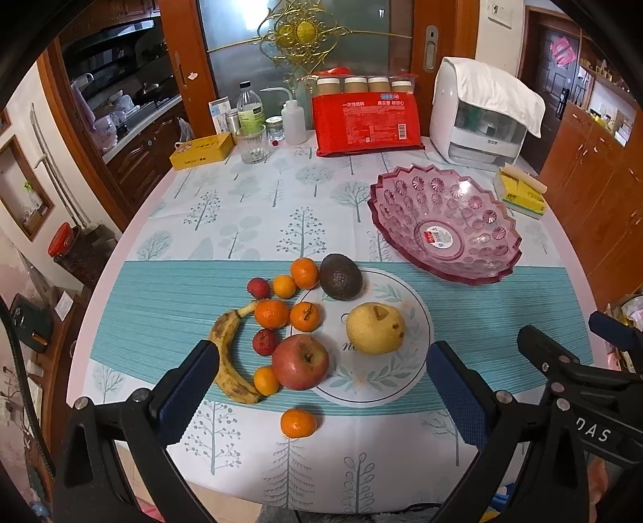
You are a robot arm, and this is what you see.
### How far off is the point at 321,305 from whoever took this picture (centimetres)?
Roughly 35.0 centimetres.

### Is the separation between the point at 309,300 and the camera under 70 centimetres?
yes

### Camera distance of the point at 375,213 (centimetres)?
Roughly 35.3 centimetres from the viewpoint.

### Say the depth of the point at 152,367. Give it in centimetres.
It's about 29.9 centimetres away.

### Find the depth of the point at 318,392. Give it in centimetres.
28.2 centimetres or so.

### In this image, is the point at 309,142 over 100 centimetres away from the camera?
no

